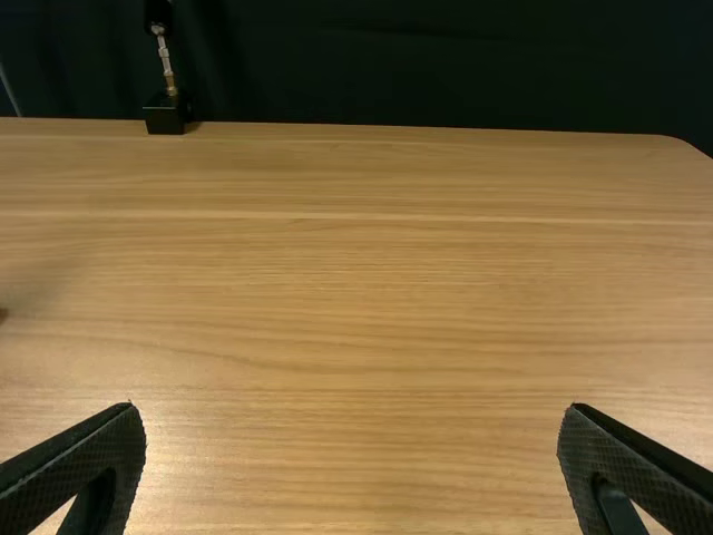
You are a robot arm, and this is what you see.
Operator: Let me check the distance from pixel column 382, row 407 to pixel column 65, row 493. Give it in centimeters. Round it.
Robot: 20 centimeters
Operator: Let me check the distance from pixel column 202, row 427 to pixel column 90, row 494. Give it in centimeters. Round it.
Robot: 17 centimeters
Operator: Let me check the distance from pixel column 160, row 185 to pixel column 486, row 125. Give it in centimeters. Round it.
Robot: 49 centimeters
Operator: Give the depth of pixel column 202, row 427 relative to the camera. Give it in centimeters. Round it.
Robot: 24 centimeters
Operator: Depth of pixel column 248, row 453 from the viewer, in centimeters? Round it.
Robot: 23 centimeters
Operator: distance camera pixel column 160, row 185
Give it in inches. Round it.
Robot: 18 inches
